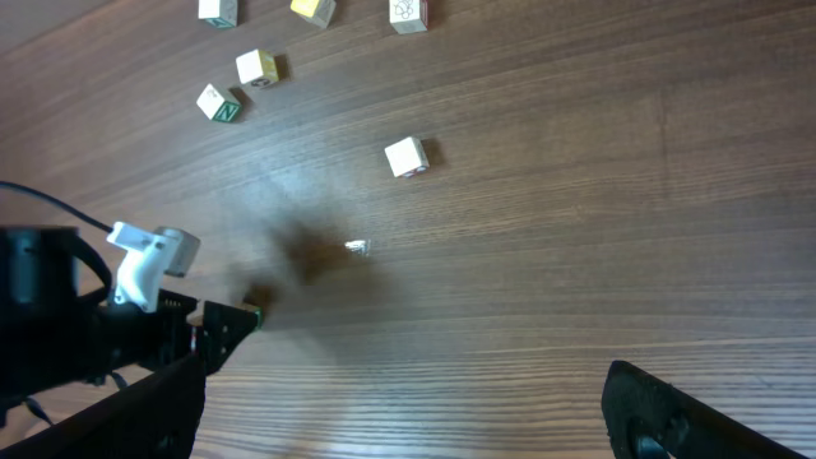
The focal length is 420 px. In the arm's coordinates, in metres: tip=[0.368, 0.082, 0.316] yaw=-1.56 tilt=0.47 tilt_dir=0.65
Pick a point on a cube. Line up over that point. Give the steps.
Cube: pixel (406, 153)
Spot straight below the gripper: (502, 247)
Error right in the picture ≈ -0.092 m
Error up in the picture ≈ 0.091 m
Picture right, in the arm's axes = (cos(yaw), sin(yaw)) = (cos(-1.56), sin(-1.56)) = (0.011, -1.000)
Picture up, in the arm's axes = (-sin(yaw), cos(yaw)) = (1.000, 0.011)
Move = error right × picture right + error up × picture up = -0.092 × (0.011, -1.000) + 0.091 × (1.000, 0.011) = (0.090, 0.093) m
Goal = tip + move = (0.368, 0.082) + (0.090, 0.093) = (0.458, 0.175) m
Distance to move = √(0.090² + 0.093²) = 0.129 m
Lined up to begin with (within 0.02 m)? 0.129 ≥ 0.02, so no
